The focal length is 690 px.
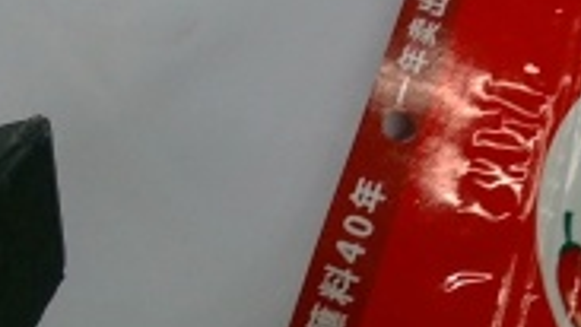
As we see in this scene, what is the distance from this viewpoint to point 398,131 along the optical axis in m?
0.16

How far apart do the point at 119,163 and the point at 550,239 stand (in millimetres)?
106

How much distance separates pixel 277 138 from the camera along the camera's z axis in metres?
0.17

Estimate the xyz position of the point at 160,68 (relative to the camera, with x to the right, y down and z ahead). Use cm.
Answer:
(-3.6, -2.7, 19.0)

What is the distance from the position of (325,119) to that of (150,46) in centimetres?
5.6

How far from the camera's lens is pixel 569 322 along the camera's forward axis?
0.466 ft

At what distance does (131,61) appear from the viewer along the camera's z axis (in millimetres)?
193

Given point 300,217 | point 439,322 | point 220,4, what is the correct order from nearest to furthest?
1. point 439,322
2. point 300,217
3. point 220,4

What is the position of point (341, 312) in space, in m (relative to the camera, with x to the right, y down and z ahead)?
(0.011, 0.031, 0.148)

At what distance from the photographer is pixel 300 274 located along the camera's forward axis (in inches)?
6.27

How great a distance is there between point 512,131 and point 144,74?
98 millimetres

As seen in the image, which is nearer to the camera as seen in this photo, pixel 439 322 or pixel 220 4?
pixel 439 322

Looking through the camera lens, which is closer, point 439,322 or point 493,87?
point 439,322

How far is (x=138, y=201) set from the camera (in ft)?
0.57

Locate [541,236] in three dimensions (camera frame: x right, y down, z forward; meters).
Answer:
(0.054, 0.015, 0.150)

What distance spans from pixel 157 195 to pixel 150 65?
4.0cm

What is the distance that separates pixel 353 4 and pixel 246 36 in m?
0.03

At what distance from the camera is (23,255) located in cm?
8.6

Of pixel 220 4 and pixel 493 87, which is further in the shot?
pixel 220 4

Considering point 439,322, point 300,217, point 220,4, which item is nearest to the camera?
point 439,322

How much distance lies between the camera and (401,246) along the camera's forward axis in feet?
0.50

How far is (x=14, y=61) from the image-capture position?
0.655 feet

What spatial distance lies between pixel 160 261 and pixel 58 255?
0.231 ft
